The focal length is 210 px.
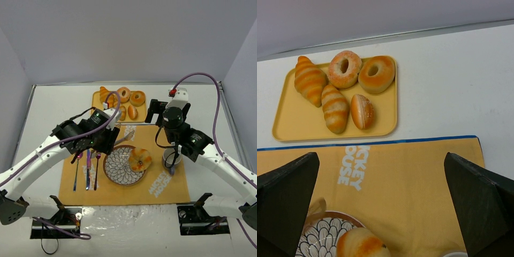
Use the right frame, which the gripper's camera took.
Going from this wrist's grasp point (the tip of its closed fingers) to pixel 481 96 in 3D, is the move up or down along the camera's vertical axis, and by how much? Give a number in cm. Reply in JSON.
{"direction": "up", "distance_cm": 8.9}

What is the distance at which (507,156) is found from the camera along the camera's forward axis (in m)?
0.393

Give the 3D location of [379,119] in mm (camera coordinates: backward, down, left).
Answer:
(-472, -21, 13)

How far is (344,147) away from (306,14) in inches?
14.59

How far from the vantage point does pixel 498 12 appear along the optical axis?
537mm

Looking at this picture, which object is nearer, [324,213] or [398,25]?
[324,213]

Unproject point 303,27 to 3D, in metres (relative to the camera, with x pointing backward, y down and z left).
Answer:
(-0.579, -0.283, 0.230)

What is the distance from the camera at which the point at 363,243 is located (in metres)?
0.307

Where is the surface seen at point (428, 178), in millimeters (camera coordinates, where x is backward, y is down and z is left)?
(-400, 95, -80)

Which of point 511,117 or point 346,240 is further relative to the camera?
point 511,117

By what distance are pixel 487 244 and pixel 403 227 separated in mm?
311

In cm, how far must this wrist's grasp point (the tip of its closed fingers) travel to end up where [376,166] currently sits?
28.6

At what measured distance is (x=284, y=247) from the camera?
98 mm

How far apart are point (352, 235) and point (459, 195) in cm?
25.4

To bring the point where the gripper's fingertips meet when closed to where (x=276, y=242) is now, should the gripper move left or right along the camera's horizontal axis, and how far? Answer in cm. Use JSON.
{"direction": "left", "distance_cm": 4.4}

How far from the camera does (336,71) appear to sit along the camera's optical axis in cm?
51.0

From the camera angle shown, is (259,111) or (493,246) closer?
(493,246)

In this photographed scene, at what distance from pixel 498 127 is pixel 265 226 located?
1.425 ft

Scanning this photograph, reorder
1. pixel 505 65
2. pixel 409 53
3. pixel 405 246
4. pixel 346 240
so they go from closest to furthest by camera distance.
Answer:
pixel 346 240, pixel 405 246, pixel 505 65, pixel 409 53

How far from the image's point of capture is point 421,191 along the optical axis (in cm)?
39.3

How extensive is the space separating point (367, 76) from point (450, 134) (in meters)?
0.224

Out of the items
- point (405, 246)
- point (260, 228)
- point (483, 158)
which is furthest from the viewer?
point (483, 158)

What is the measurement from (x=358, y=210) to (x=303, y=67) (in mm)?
363

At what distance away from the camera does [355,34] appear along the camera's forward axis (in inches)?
23.74

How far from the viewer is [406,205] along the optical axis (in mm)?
387

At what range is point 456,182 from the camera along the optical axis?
0.125 meters

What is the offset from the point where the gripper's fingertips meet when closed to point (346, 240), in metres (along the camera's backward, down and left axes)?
(-0.170, 0.151, 0.056)
